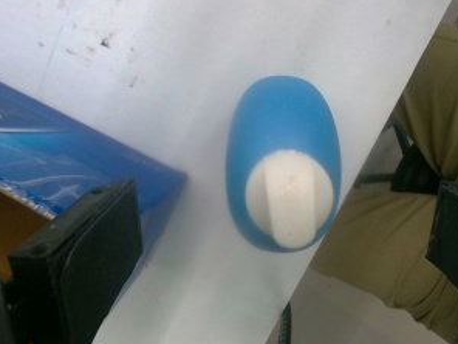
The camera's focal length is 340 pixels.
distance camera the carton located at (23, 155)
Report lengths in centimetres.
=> about 18.4 centimetres
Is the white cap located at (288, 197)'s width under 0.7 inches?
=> no
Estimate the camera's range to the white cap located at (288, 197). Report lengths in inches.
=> about 4.6 inches
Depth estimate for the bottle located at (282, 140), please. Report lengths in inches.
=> about 5.2 inches
